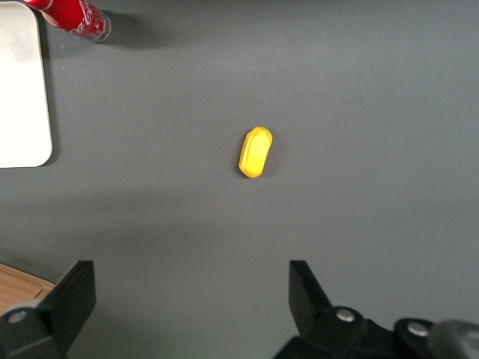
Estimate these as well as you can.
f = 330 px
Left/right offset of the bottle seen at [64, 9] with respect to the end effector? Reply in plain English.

For the fingers to line up with the bottle seen at [64, 9], the hand should shift 16.4 centimetres left.

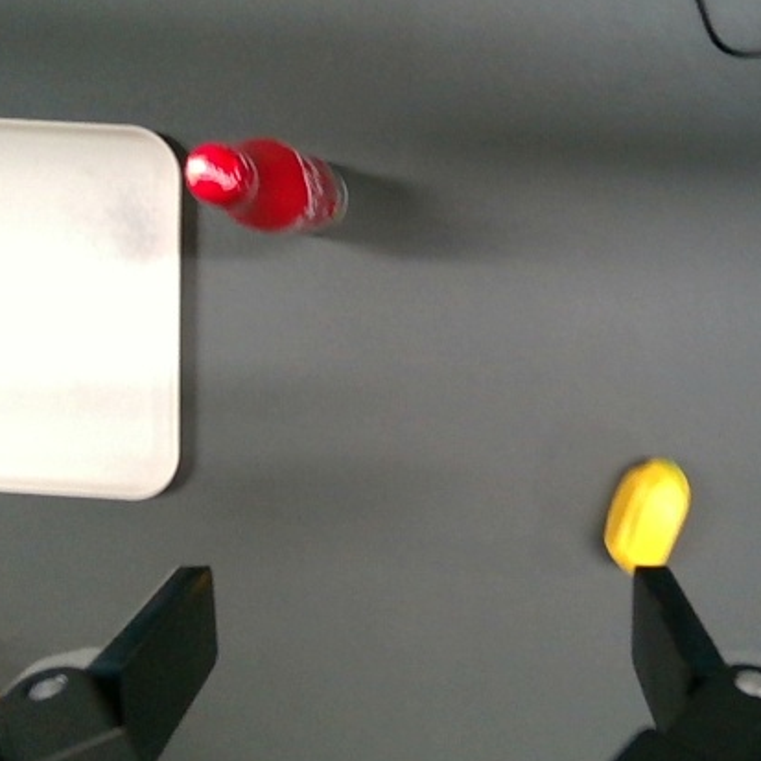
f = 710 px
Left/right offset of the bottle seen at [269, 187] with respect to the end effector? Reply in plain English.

For the fingers to line up with the bottle seen at [269, 187], the hand should shift 8.6 centimetres left.

